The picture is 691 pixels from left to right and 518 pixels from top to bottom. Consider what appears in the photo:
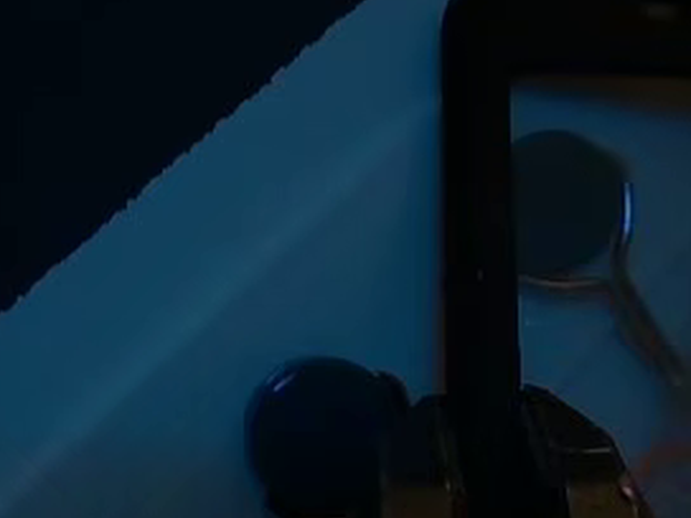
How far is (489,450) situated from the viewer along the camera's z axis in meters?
0.112

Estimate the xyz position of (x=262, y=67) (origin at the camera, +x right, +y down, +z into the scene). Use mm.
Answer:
(-10, -24, 132)

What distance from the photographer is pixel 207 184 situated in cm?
12.7

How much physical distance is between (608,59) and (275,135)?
0.146 feet

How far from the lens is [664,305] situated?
0.129 metres

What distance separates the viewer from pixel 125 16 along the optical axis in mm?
133

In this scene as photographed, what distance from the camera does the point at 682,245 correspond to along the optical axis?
13.0 cm

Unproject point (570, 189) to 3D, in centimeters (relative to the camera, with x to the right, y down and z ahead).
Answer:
(2.8, -0.9, 12.8)

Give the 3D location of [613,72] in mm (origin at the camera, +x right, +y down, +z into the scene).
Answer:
(35, -24, 132)

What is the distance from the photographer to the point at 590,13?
0.441ft

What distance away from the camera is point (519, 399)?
107mm

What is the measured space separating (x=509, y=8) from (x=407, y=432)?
0.213 ft

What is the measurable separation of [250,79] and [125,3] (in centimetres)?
1.9

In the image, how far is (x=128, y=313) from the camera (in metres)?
0.122

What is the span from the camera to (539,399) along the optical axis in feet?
0.331

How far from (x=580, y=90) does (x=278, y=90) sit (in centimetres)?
3.9

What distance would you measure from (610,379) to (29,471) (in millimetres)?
70
